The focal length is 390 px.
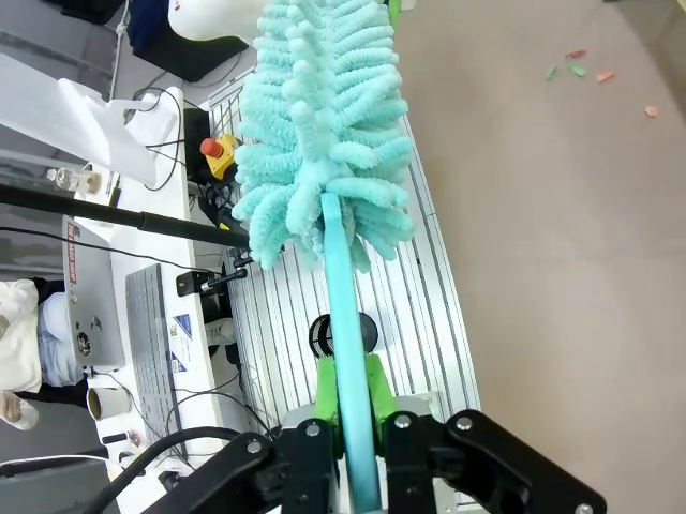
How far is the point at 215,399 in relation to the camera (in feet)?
2.278

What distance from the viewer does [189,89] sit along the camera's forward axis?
2.076 meters

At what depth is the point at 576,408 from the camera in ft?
1.267

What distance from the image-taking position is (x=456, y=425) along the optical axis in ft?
0.340

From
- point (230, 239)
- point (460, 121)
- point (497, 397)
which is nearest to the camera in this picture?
point (497, 397)

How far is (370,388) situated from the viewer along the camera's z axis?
0.412ft

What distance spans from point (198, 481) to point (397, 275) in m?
0.556

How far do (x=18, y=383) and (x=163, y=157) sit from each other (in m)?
1.089

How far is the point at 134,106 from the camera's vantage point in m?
0.827

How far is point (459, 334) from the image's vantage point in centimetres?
56.7

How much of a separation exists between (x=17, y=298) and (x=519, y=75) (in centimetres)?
162.1

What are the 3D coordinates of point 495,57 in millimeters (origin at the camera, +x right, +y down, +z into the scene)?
(218, -297, 466)

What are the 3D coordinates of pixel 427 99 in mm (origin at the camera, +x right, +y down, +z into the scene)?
(121, -239, 511)

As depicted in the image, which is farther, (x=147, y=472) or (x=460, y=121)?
(x=147, y=472)

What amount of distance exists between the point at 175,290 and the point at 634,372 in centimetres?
81.9

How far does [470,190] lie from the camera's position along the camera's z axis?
1.557ft

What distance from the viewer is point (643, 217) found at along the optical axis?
366 millimetres

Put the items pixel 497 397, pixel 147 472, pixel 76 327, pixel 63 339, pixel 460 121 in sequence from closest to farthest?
pixel 497 397, pixel 460 121, pixel 76 327, pixel 147 472, pixel 63 339

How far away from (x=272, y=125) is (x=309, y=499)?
0.143 metres

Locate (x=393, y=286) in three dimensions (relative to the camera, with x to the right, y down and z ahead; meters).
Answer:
(0.083, 0.035, 0.628)

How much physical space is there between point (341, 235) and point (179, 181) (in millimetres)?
787

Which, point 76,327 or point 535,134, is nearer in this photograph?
point 535,134
